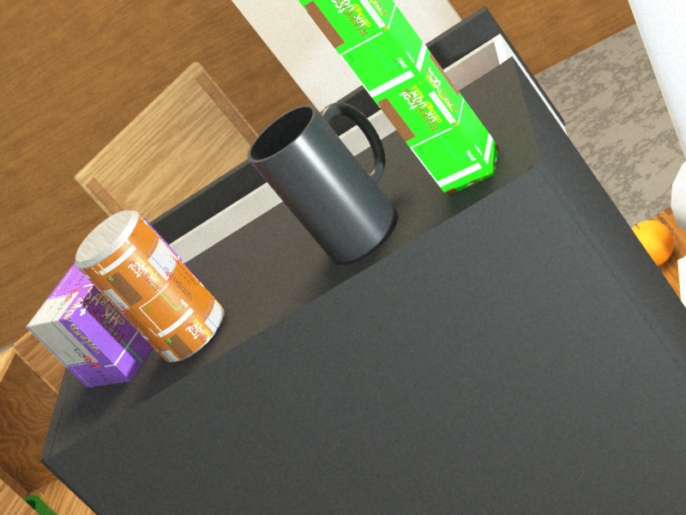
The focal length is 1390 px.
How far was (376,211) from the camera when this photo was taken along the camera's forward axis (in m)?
1.095

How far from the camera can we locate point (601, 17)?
4.110 metres

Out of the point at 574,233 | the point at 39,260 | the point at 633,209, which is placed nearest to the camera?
the point at 574,233

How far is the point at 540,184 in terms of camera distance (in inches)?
41.25

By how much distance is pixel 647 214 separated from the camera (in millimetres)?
3334

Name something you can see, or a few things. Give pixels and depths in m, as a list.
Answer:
- mug (327, 180): 1.068 m

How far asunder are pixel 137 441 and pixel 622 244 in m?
0.445

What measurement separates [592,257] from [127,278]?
0.369 meters

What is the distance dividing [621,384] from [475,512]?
0.180 m

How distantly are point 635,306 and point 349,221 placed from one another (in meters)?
0.240

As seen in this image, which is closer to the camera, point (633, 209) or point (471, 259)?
point (471, 259)

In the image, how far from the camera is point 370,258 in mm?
1094

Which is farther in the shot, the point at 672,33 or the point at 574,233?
the point at 672,33

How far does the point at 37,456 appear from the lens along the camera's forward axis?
7.662ft

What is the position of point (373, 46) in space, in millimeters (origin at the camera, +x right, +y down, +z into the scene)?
(22, -154, 1017)

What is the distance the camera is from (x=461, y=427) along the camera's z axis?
116.9 centimetres

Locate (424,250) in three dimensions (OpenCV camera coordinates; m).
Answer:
(0.063, -0.006, 1.077)

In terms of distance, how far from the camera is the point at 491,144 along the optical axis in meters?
1.087
